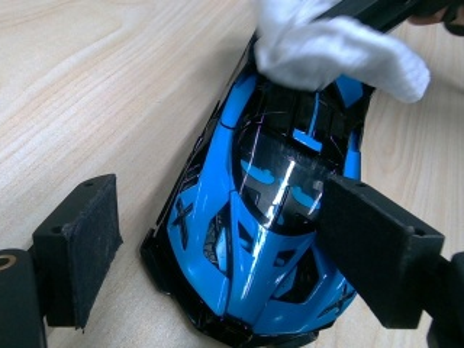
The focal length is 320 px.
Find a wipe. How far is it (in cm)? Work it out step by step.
Location: (312, 51)
Edges: (258, 38), (419, 57)
Size in pixels = sqrt((419 - 258)**2 + (57 - 38)**2) = 162 px
Actual size ~ 5.8 cm
Depth = focal length * actual size / size in pixels = 320 * 5.8 / 162 = 11.5 cm
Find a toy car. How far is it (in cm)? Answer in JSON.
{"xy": [232, 257], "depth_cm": 9.4}
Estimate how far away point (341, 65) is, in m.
0.11
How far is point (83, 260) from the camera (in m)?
0.07
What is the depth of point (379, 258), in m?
0.07
